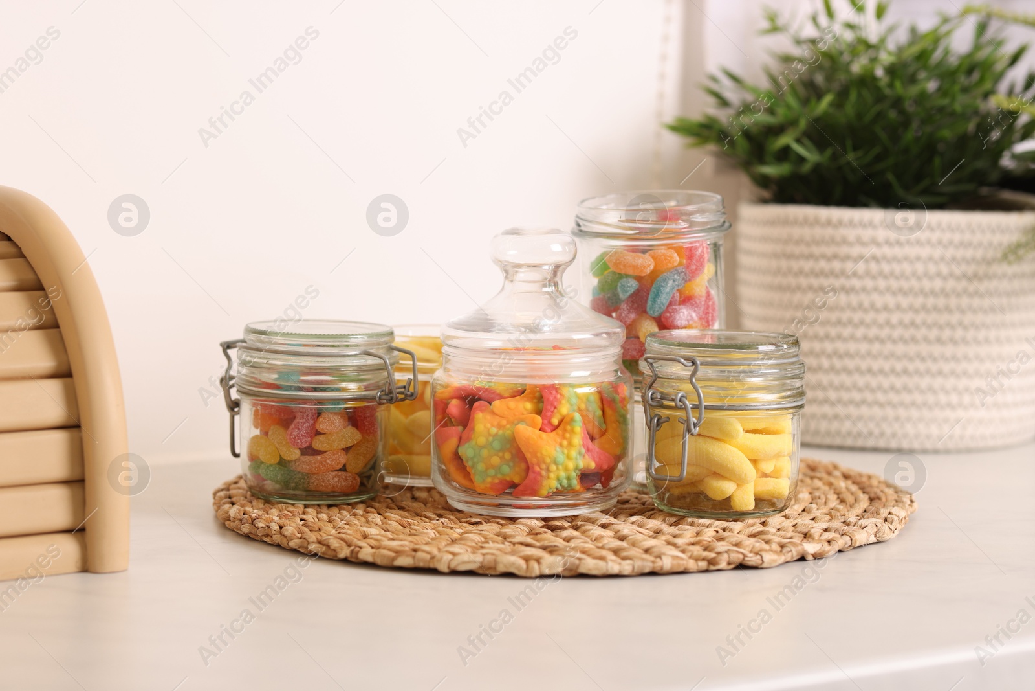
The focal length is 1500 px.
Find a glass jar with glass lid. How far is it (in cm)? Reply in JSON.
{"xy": [531, 393], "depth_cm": 75.9}
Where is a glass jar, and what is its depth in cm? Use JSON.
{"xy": [652, 271], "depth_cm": 82.5}
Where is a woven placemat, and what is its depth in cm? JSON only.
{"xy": [576, 537], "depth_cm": 74.1}
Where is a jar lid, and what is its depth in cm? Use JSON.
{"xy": [533, 309], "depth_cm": 79.5}
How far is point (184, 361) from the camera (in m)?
0.935
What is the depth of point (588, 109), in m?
1.076
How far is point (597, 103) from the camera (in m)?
1.080
